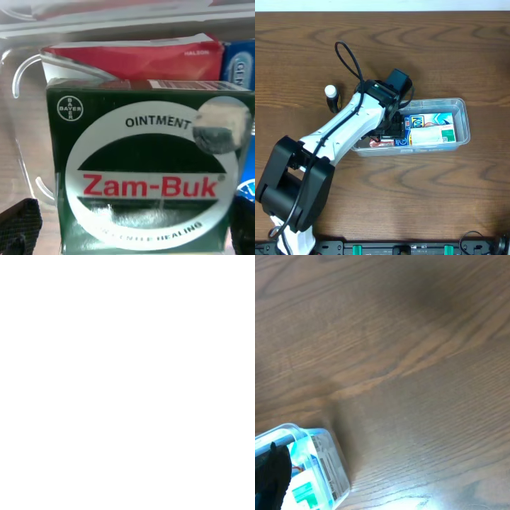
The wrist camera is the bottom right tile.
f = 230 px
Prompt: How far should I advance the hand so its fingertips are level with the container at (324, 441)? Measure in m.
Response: Around 0.204 m forward.

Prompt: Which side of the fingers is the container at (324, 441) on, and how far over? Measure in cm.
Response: I'd say 12.0 cm left.

